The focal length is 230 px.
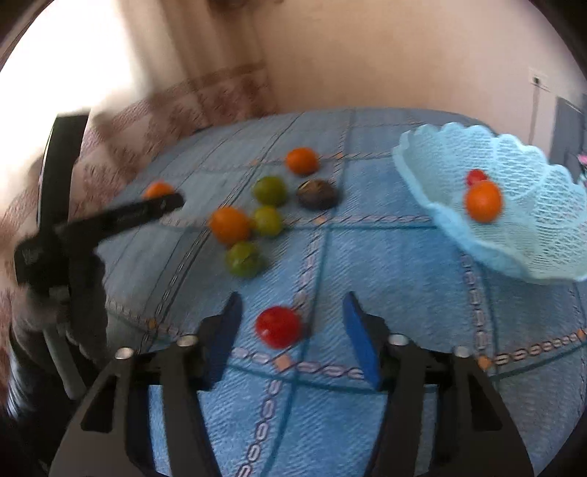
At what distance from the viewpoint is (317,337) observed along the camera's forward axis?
136 millimetres

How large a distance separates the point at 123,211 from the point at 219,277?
0.329ft

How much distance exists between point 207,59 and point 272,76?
0.470 metres

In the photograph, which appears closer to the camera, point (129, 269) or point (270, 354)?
point (270, 354)

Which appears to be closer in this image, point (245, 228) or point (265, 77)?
point (245, 228)

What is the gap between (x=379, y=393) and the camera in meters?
0.100

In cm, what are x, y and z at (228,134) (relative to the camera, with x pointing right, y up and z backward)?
(-14.9, 25.2, -47.7)

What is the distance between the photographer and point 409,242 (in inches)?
6.51

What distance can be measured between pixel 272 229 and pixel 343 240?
0.203 feet

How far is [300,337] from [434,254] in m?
0.118

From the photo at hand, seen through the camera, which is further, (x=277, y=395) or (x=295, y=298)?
(x=295, y=298)

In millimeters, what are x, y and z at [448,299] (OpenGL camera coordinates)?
(106, -40, -122)

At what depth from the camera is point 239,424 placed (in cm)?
10.2

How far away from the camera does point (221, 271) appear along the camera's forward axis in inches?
7.66

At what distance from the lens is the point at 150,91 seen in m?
0.489

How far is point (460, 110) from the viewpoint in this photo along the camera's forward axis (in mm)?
742

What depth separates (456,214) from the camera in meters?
0.092
